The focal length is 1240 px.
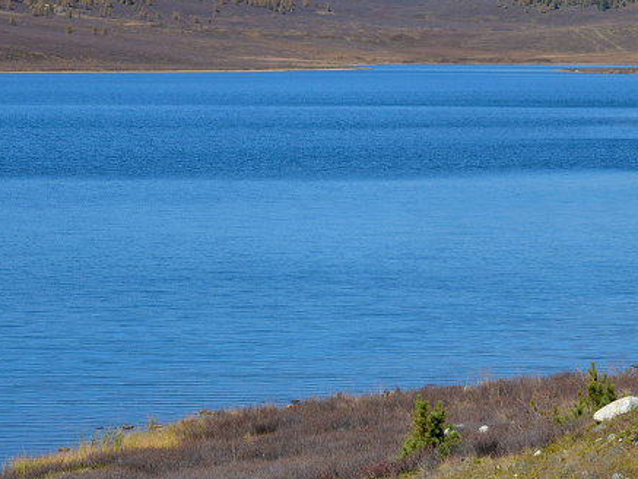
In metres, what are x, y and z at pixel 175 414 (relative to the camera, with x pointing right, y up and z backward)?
(-2.79, -3.41, -24.79)

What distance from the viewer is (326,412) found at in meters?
22.5

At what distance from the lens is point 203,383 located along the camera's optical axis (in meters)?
27.0

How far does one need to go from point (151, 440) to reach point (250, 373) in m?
6.45

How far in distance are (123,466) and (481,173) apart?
179 feet

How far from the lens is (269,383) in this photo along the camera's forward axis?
2699 cm

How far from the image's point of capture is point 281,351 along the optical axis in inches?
1171

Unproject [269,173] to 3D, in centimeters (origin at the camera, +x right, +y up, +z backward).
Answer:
(-281, 384, -7126)

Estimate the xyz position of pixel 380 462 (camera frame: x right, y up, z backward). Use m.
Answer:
(0.84, -3.00, -16.94)

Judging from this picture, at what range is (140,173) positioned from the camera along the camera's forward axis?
7107cm

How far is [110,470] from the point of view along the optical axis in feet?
61.9

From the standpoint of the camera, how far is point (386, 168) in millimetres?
73707

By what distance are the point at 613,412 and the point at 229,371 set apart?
1339 cm

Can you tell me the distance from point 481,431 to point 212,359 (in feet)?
40.8

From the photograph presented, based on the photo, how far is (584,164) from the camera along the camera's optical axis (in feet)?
250

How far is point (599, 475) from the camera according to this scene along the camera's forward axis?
45.2ft
